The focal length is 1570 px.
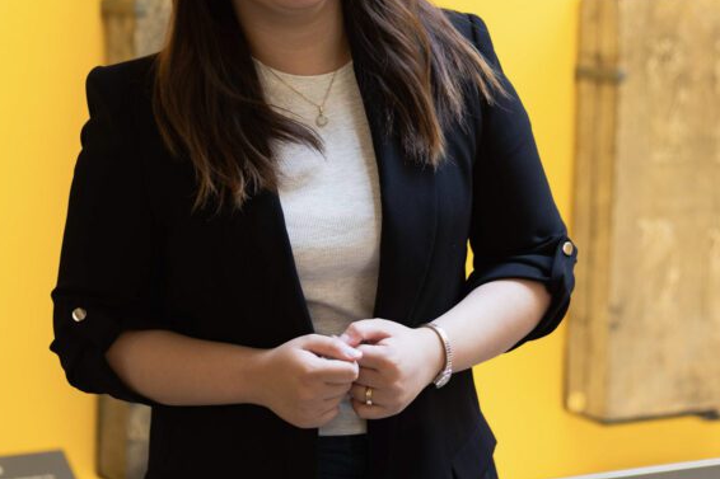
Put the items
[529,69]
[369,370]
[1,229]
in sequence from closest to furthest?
[369,370] < [1,229] < [529,69]

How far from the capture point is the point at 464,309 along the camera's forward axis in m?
1.92

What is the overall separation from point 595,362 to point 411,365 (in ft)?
7.90

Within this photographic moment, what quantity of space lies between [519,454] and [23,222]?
1.54 meters

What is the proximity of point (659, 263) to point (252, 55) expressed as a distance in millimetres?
2387

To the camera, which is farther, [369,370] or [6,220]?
[6,220]

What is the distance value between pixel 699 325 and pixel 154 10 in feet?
5.75

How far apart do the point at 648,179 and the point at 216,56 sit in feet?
7.79

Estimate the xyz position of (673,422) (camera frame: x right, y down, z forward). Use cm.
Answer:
(88, 51, 447)

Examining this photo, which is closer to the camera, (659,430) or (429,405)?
(429,405)

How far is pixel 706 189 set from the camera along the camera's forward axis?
419 cm

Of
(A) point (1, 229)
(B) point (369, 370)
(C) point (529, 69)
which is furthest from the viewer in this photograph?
(C) point (529, 69)

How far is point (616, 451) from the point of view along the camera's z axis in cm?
440

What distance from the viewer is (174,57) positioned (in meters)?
1.88

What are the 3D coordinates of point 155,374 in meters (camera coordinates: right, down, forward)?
(-0.24, 0.16, 1.84)

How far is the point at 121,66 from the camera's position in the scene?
1909 mm

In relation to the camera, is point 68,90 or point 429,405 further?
point 68,90

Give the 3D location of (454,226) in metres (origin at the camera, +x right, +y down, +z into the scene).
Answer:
(0.12, -0.02, 1.92)

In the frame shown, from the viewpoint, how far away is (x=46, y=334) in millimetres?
3512

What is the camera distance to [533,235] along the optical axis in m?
1.99

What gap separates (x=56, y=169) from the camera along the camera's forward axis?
137 inches

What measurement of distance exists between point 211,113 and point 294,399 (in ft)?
1.16

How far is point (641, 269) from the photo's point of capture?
4103 millimetres
